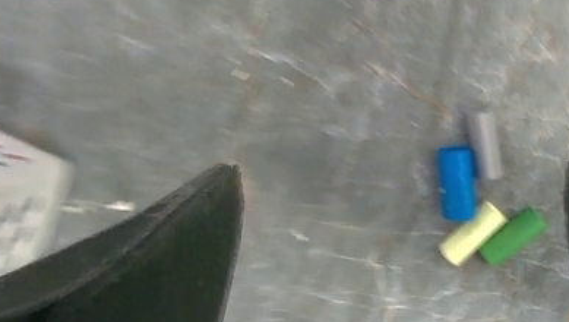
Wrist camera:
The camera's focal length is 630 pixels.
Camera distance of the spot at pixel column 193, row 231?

The camera is 0.121 meters from the spot at pixel column 193, row 231.

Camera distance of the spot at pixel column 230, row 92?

The camera is 0.298 meters from the spot at pixel column 230, row 92.

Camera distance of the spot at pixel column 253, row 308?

The camera is 0.315 meters from the spot at pixel column 253, row 308.

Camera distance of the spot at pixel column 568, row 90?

The camera is 0.260 meters from the spot at pixel column 568, row 90.

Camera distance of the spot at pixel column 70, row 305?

The camera is 0.082 meters from the spot at pixel column 70, row 305.

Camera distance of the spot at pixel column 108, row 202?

The camera is 0.322 meters from the spot at pixel column 108, row 202.

